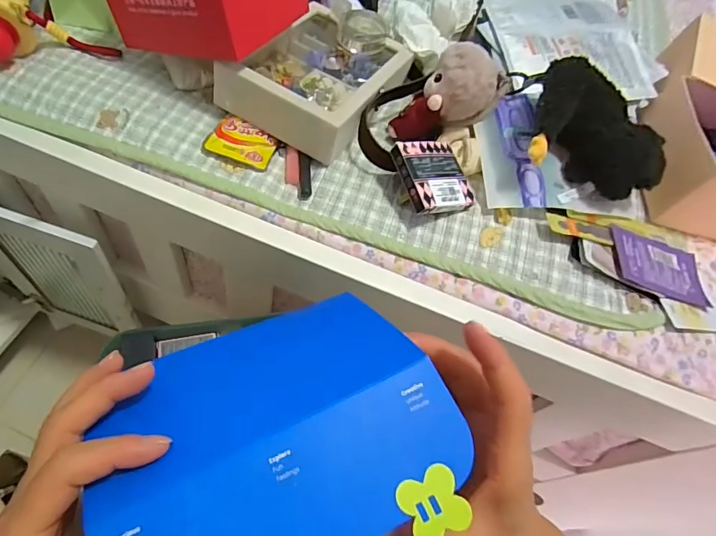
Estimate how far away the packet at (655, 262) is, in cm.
42.8
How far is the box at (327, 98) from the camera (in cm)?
50.7
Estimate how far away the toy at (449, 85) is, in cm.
46.9
